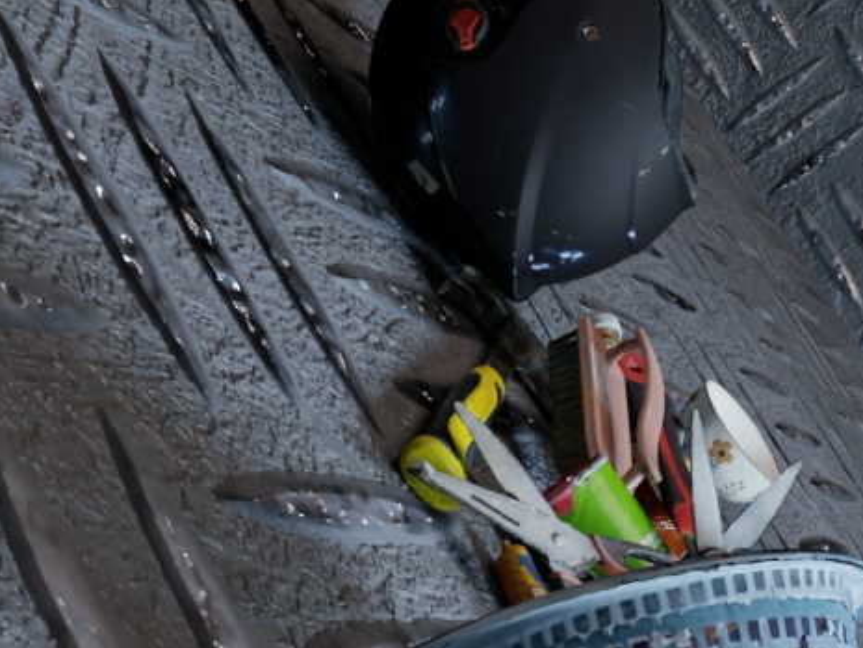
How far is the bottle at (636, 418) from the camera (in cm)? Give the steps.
Edge pixels: (634, 330), (683, 553)
Actual size ≈ 16.3 cm
Size in the image = √((683 - 634)² + (553 - 330)²) = 228 px
Focal length ≈ 1700 px
Distance from the camera = focal length · actual size / size in the image = 1700 · 16.3 / 228 = 121.5 cm
